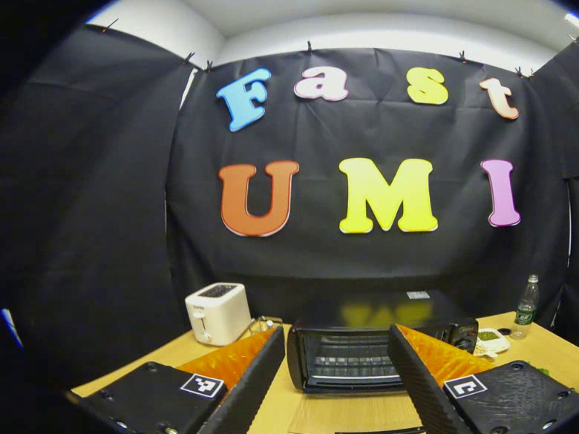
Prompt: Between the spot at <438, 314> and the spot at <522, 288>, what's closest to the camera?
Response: The spot at <438, 314>.

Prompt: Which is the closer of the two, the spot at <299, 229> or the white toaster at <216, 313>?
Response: The white toaster at <216, 313>.

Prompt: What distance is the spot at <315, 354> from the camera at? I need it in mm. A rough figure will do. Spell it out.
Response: Four hundred millimetres.

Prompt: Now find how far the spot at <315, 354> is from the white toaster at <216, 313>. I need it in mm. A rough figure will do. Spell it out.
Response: Two hundred sixty-one millimetres.

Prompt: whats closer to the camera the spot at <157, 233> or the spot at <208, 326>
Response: The spot at <208, 326>.

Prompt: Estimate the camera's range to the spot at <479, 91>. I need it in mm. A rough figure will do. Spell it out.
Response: Six hundred forty-one millimetres.

